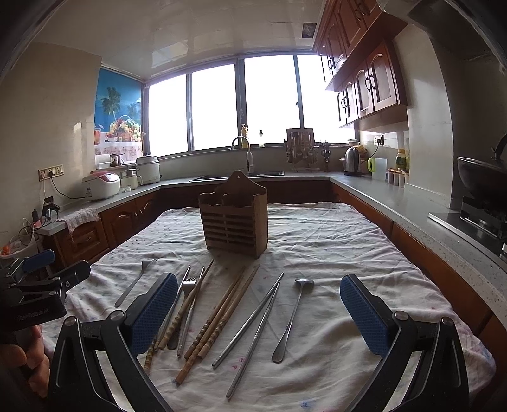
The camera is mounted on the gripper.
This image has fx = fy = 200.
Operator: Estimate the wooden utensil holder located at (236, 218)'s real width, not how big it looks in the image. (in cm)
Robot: 15.9cm
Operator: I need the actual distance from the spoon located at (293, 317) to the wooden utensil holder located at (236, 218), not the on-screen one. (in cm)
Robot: 23.8cm
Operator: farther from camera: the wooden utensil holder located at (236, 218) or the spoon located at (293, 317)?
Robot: the wooden utensil holder
